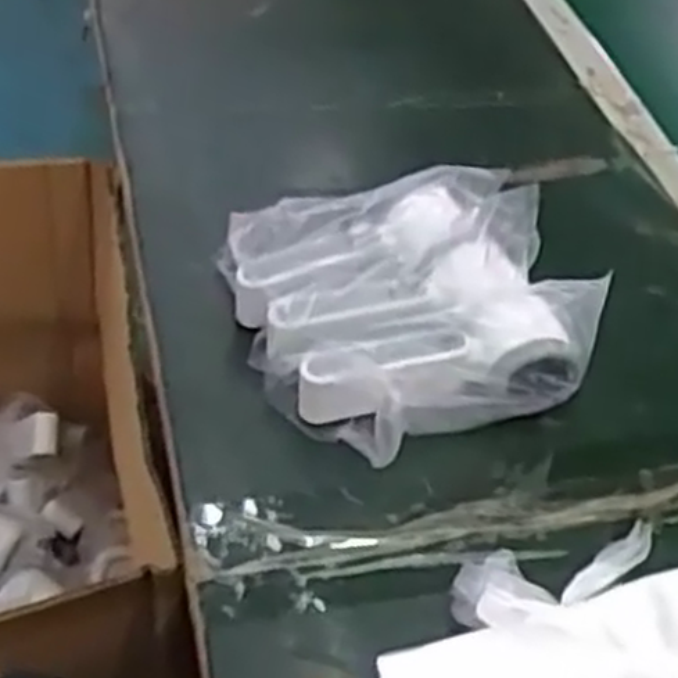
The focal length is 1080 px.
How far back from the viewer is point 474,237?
664 millimetres

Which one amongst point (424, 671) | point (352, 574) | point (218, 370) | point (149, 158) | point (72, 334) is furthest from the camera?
point (72, 334)

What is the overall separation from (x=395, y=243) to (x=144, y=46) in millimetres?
337

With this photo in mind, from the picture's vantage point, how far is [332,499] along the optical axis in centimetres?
60.5

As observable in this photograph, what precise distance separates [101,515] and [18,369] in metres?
0.168

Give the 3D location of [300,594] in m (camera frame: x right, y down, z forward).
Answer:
(-0.020, 0.132, 0.561)

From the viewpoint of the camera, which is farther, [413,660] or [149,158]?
[149,158]

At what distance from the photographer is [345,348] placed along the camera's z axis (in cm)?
62.1

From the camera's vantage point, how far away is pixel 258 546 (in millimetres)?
575

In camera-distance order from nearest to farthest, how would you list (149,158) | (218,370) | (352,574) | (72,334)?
(352,574) → (218,370) → (149,158) → (72,334)

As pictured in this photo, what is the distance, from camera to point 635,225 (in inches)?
31.08

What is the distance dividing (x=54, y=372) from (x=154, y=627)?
468 millimetres

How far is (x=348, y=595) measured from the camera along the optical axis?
561mm

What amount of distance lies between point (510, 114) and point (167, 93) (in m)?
0.281

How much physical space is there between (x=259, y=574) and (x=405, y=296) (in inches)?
7.57

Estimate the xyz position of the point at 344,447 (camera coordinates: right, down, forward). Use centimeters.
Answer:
(0.3, 6.3, 62.5)

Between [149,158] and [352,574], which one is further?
[149,158]

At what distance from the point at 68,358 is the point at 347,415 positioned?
534 millimetres

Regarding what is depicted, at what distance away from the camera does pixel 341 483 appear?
61.3 cm

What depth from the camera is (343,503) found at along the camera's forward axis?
604mm

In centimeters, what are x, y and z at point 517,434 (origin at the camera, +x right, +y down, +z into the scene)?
(10.8, 5.8, 65.0)

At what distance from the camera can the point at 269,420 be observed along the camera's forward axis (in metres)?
0.636

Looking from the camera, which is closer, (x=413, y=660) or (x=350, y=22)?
(x=413, y=660)
